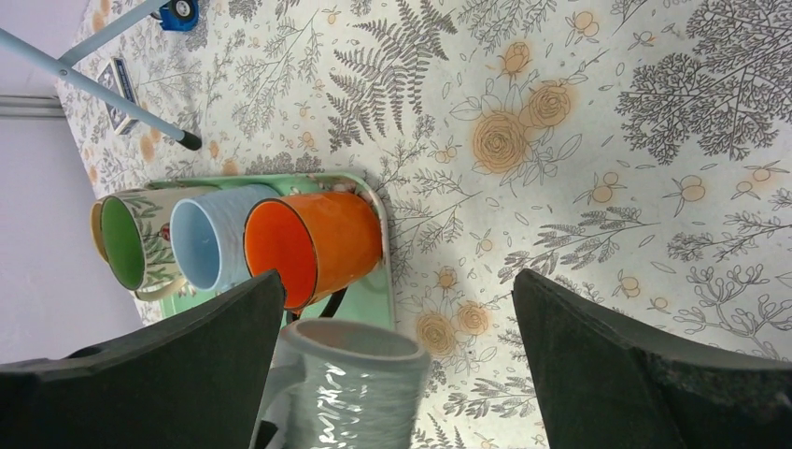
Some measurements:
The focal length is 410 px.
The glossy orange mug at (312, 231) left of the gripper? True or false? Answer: True.
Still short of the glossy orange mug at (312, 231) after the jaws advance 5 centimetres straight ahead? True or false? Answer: True.
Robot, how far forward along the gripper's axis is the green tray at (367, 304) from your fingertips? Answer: ~11.2 centimetres.
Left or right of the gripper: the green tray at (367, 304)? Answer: Left.
